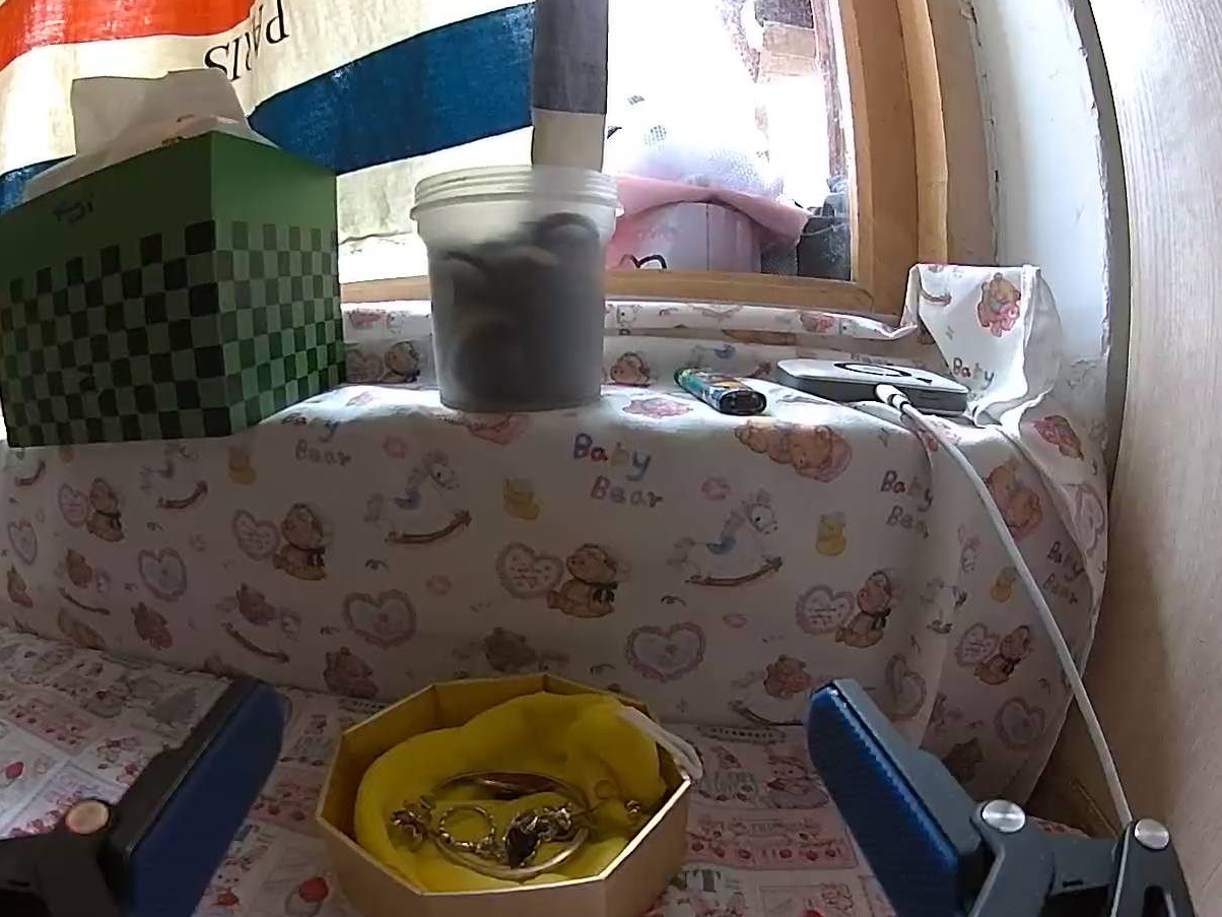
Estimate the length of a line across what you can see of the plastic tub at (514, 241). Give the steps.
Actual size ≈ 7.6 cm
Edge pixels: (431, 291), (602, 286)
Apparent size = √((602 - 431)² + (291 - 286)²) = 171 px
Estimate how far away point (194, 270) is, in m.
0.215
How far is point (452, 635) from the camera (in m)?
0.282
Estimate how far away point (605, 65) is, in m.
0.225
